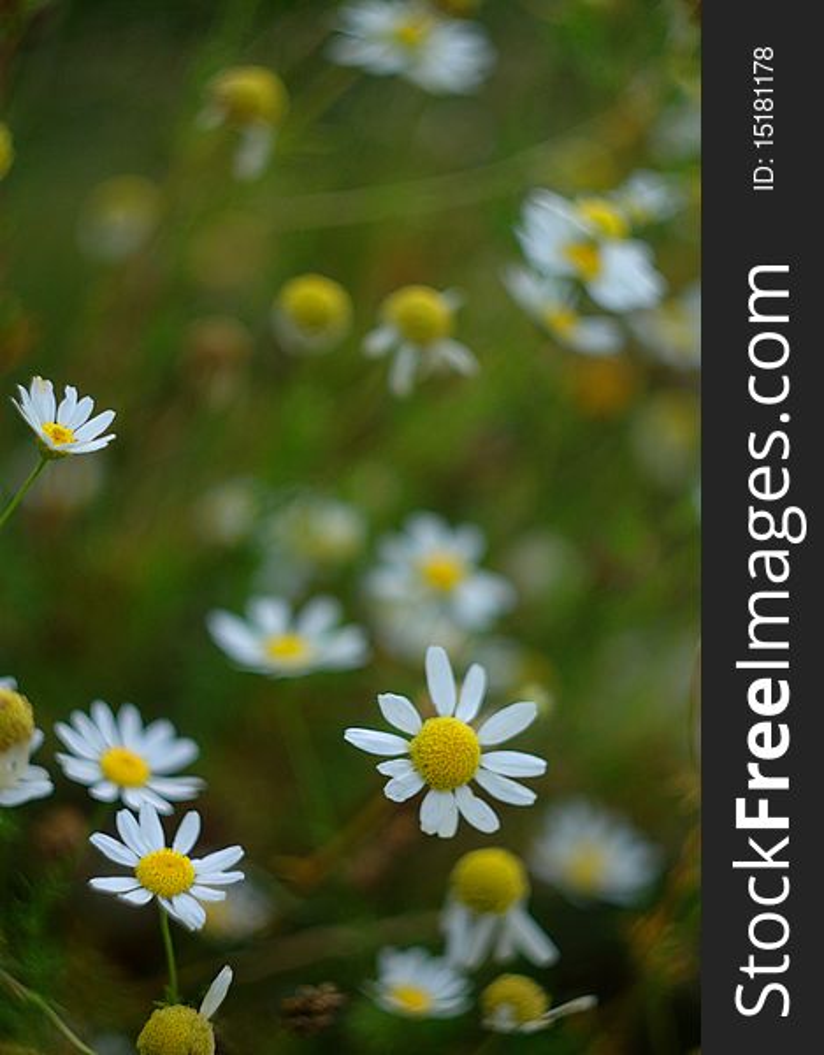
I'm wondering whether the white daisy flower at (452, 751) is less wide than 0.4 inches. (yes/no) No
